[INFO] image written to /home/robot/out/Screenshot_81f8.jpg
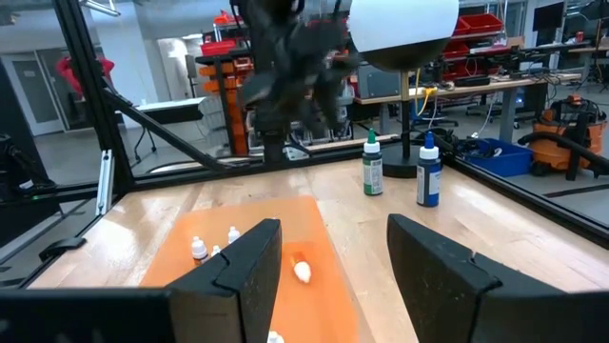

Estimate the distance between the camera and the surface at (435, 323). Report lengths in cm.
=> 7.4cm
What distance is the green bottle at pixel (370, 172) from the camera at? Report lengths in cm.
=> 54.6cm
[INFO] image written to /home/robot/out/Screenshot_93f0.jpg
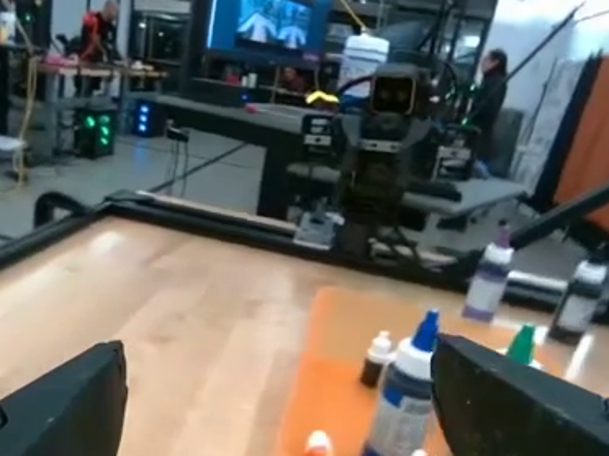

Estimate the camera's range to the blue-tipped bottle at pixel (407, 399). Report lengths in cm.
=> 32.9cm
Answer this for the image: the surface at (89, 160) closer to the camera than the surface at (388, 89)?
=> No
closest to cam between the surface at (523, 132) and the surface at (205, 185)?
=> The surface at (205, 185)
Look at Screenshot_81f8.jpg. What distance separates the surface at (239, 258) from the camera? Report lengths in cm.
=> 7.0cm
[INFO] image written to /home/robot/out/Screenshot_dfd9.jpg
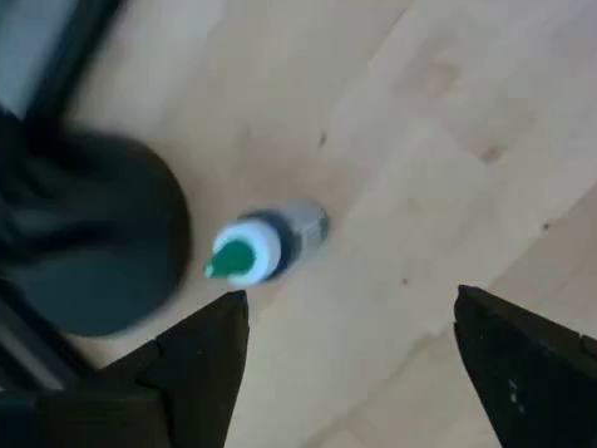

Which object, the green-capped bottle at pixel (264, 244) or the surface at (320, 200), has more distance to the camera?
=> The surface at (320, 200)
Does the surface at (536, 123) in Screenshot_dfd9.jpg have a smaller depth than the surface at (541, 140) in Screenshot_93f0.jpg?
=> Yes
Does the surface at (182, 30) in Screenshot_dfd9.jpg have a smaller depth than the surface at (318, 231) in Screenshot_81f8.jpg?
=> Yes
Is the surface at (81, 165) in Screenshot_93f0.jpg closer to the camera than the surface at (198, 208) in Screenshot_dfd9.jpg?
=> No
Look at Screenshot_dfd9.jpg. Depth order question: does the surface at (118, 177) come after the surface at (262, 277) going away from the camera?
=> Yes
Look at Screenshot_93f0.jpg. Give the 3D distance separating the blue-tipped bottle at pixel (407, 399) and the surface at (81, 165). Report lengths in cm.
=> 430.0cm
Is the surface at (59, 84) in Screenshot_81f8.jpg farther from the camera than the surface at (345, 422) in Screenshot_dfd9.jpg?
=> Yes
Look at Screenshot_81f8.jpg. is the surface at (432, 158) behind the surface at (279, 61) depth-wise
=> Yes
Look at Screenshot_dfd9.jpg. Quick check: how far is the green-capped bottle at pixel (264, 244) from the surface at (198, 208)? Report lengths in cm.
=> 13.0cm
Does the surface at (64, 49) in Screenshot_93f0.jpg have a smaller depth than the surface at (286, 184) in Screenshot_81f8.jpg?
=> No
